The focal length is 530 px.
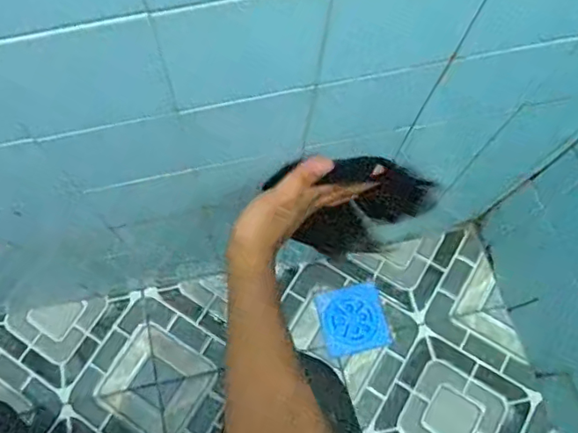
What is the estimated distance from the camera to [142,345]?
0.86 metres

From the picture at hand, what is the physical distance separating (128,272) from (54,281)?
0.410 feet

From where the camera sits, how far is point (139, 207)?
0.90 metres

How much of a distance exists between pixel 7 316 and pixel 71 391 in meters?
0.17

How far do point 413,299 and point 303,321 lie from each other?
0.19 meters

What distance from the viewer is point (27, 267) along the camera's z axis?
86.1cm

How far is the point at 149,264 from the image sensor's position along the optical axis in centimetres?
89.6

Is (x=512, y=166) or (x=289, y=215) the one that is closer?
(x=289, y=215)

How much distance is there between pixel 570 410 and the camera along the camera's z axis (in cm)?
81.5

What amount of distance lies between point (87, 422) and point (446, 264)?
643mm

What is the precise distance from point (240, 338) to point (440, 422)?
0.49m

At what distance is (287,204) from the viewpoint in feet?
1.71

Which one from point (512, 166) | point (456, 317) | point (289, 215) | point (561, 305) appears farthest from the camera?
point (456, 317)

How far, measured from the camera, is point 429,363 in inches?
34.45

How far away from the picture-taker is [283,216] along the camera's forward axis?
52.4 centimetres

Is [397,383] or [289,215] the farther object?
[397,383]

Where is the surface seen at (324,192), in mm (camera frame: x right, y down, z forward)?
(35, -25, 555)

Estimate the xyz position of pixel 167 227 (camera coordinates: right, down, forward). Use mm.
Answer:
(-213, 20, 905)

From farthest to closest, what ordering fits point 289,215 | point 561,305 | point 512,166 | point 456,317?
point 456,317, point 561,305, point 512,166, point 289,215

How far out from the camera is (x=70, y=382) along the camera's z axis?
82.8 centimetres

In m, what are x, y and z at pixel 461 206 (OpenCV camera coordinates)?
(0.283, -0.016, 0.905)

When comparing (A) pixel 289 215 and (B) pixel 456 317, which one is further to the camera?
(B) pixel 456 317

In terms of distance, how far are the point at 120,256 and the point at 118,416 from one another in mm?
259
